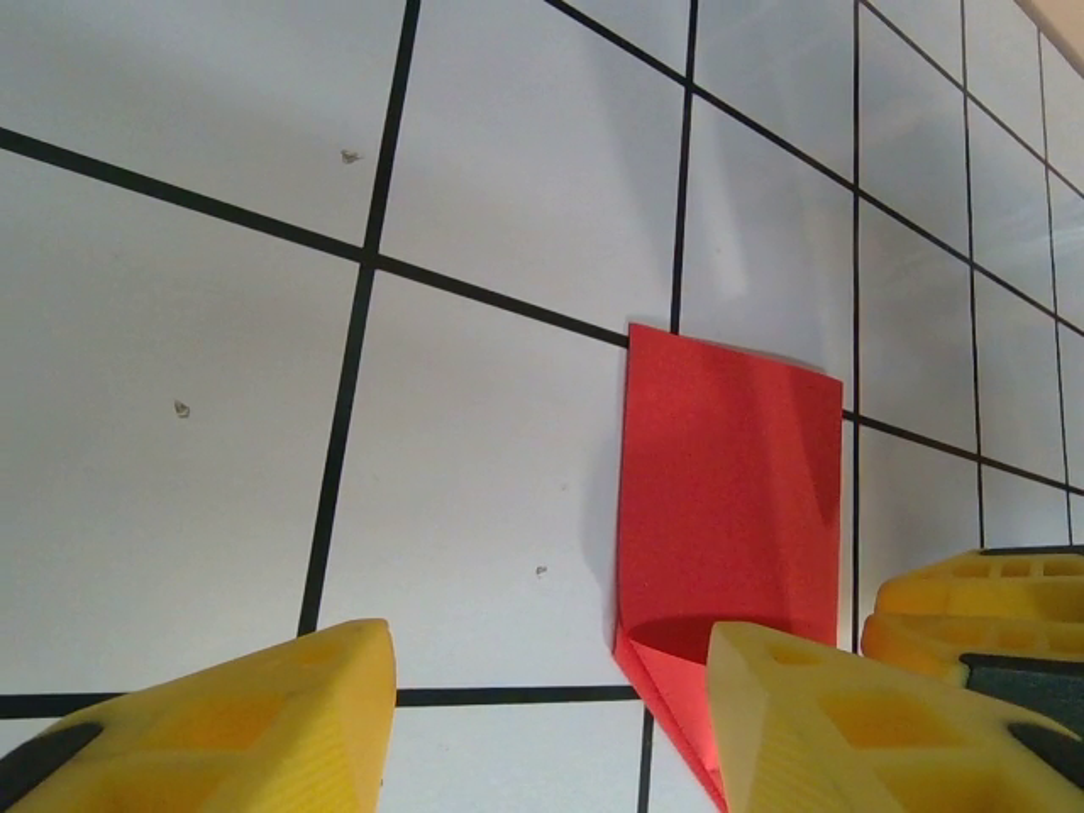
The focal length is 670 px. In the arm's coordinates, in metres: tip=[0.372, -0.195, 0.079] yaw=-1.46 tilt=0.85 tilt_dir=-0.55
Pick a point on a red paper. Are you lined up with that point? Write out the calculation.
Red paper: at (729, 520)
Going straight down, the gripper lands at: (369, 607)
Gap right in the image ≈ 0.117 m
Gap up in the image ≈ 0.020 m
Image right, in the arm's axes = (cos(yaw), sin(yaw)) = (cos(-1.46), sin(-1.46)) = (0.111, -0.994)
Image up, in the arm's axes = (-sin(yaw), cos(yaw)) = (0.994, 0.111)
Move = gap right * image right + gap up * image up = 0.117 * (0.111, -0.994) + 0.020 * (0.994, 0.111) = (0.033, -0.114) m
Target = tip + move = (0.372, -0.195) + (0.033, -0.114) = (0.405, -0.309) m
Distance to move = sqrt(0.033^2 + (-0.114)^2) = 0.119 m
Lined up (within 0.02 m)? 0.119 >= 0.02, so no
